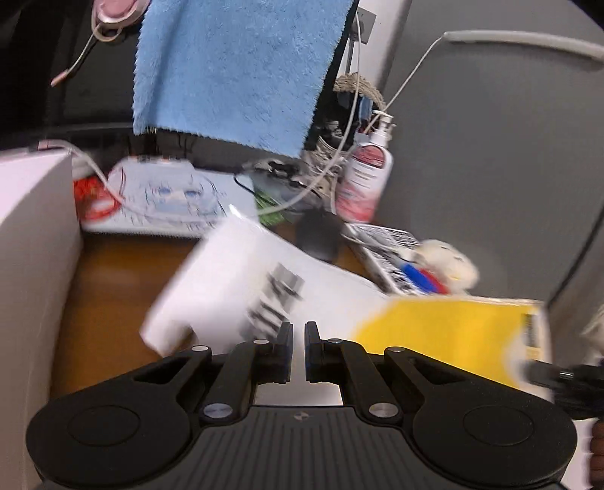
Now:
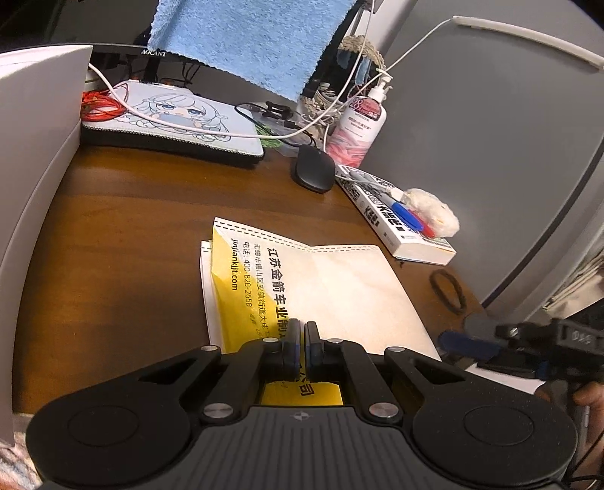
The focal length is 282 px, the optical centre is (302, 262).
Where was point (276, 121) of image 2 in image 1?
[282, 181]
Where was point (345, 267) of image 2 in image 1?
hidden
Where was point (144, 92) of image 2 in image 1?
[141, 175]
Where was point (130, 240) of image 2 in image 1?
[134, 356]
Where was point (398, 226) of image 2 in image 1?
[410, 292]
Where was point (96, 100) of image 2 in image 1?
[94, 192]
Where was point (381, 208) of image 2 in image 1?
[392, 273]
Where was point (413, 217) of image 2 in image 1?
[426, 278]
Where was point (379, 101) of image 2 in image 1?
[383, 145]
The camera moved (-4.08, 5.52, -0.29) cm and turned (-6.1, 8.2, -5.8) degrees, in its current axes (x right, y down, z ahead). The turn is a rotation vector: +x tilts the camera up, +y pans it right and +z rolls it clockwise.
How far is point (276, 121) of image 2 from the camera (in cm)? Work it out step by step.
Same point in image 1: (282, 181)
Lens distortion: too large to triangulate
Depth ≈ 46.1 cm
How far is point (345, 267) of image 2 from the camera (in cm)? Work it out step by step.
Same point in image 1: hidden, so can't triangulate
Depth ≈ 23.4 cm
